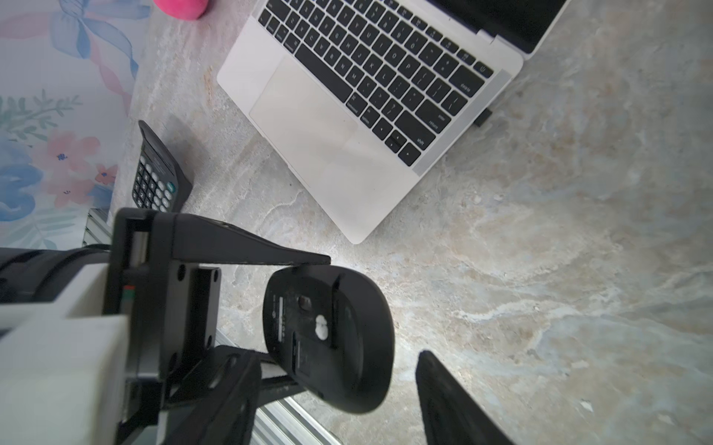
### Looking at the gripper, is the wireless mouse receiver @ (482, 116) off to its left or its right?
right

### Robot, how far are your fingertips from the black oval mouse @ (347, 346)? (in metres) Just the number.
0.008

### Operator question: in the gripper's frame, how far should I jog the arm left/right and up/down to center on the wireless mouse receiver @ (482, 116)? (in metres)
0.126 right, 0.067 up

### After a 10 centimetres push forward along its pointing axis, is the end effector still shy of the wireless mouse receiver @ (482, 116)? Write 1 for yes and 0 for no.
1

